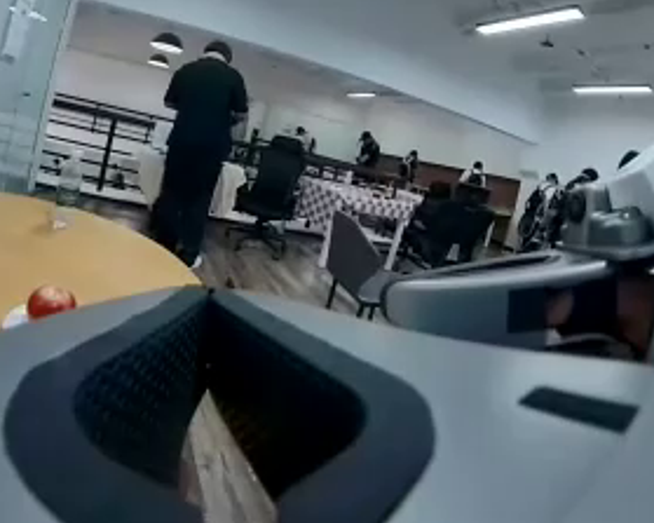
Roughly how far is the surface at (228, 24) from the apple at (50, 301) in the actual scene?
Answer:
3.62 m.
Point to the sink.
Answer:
Not in the image.
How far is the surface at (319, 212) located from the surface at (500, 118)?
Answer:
4.18 m.
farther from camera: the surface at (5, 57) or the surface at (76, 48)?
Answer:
The surface at (76, 48).
